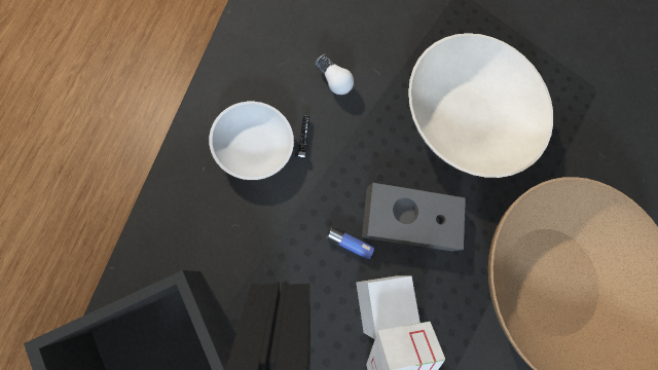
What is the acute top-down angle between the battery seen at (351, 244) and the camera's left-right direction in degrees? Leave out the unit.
26
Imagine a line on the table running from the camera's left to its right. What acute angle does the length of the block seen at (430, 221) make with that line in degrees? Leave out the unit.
7
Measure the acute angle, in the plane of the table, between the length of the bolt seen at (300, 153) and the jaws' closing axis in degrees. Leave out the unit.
84
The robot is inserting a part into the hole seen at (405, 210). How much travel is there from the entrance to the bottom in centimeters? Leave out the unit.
1.1
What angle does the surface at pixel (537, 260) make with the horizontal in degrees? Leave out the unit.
0
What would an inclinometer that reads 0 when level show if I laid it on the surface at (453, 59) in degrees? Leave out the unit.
43
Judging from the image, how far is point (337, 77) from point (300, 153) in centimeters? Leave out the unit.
9.5
